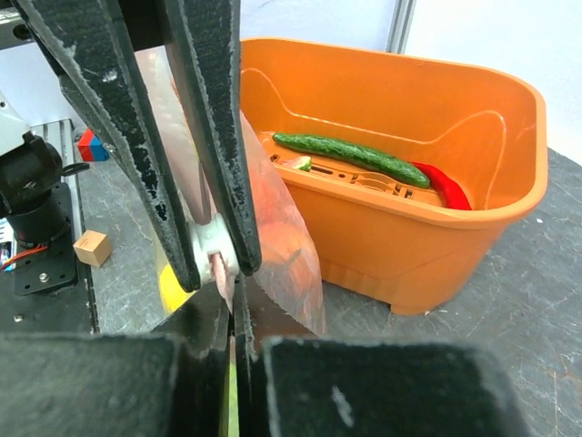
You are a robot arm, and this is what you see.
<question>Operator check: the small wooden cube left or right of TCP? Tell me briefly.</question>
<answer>I'd say left.</answer>
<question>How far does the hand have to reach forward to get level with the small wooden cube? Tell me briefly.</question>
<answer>About 7.3 in along the axis.</answer>
